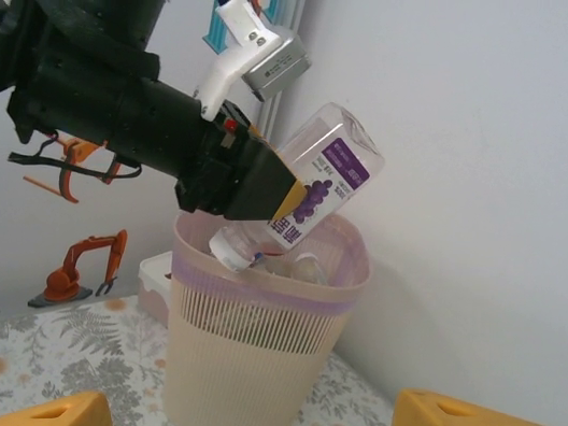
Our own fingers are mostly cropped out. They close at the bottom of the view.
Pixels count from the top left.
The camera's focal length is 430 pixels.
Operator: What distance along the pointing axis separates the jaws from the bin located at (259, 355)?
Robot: Approximately 13.6 inches.
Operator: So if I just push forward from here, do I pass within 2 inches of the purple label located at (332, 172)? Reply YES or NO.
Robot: NO.
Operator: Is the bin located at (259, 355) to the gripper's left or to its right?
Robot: Right.
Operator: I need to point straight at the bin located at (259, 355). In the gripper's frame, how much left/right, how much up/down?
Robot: 0.5 inches right / 10.5 inches down.
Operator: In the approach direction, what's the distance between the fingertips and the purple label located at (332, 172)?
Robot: Approximately 10.5 inches.
